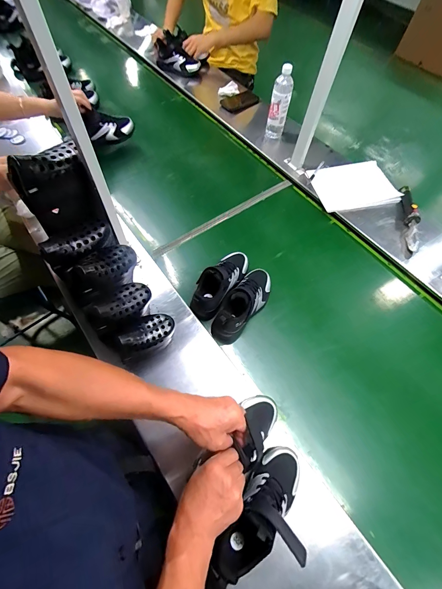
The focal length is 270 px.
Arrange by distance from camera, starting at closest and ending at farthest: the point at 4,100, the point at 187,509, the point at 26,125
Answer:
the point at 187,509
the point at 4,100
the point at 26,125

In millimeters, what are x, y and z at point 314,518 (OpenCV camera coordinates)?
(168, 402, 507)

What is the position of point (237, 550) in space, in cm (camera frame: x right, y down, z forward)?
(2.8, 41.9, 46.4)

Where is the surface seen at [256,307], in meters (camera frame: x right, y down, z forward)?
(0.087, 0.031, 0.679)

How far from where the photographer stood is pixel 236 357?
661 millimetres

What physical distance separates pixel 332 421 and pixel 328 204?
25.07 inches

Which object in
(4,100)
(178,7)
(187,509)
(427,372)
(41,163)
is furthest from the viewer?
(178,7)

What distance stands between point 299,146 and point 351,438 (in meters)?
0.837

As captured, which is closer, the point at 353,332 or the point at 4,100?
the point at 353,332

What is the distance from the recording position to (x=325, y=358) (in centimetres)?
67.3

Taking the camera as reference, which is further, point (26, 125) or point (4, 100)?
point (26, 125)

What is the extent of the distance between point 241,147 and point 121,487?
1.084 meters

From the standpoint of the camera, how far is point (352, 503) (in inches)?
21.53

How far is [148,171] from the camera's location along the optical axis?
0.962m

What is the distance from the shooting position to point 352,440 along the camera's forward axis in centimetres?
58.7

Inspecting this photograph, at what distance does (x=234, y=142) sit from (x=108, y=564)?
117.8 centimetres

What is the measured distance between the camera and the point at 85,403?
13.20 inches

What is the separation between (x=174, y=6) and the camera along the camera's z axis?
1.287 metres

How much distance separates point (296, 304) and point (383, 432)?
336 mm

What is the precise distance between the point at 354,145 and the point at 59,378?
254.0 cm

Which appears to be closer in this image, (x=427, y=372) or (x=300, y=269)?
(x=427, y=372)

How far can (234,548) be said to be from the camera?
1.522ft

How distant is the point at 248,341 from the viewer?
685mm
